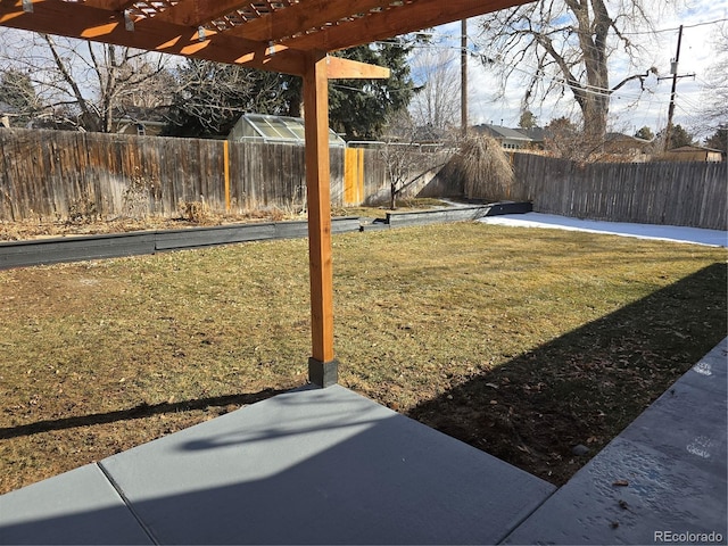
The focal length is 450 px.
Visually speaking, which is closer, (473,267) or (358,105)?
(473,267)

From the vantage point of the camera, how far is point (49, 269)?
20.6 ft

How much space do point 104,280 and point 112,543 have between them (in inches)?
192

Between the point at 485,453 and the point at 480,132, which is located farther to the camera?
the point at 480,132

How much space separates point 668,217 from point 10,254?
14.7 m

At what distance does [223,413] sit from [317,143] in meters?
1.75

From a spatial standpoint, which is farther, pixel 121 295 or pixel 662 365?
pixel 121 295

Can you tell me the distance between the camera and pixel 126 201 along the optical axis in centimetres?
934

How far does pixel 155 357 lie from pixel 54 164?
6.81 metres

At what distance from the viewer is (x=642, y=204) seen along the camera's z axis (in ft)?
42.3

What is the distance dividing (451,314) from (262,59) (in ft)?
10.3

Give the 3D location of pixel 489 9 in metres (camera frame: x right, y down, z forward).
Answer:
(0.53, -1.11, 1.90)

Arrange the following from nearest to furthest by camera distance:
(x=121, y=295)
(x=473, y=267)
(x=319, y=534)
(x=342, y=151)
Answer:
(x=319, y=534), (x=121, y=295), (x=473, y=267), (x=342, y=151)

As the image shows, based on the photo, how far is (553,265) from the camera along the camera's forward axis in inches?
285

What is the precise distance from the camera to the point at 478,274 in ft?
21.5

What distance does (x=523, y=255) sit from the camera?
805 centimetres

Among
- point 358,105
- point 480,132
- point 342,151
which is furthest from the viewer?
point 358,105

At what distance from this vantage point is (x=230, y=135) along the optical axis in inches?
631

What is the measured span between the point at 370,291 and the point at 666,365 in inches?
123

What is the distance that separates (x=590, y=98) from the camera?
18.7 metres

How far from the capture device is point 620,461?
2.25 m

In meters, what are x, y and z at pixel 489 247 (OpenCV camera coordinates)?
(2.45, -0.50, 8.78)

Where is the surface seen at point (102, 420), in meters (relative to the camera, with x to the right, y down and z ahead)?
(-1.58, 0.89, 2.72)
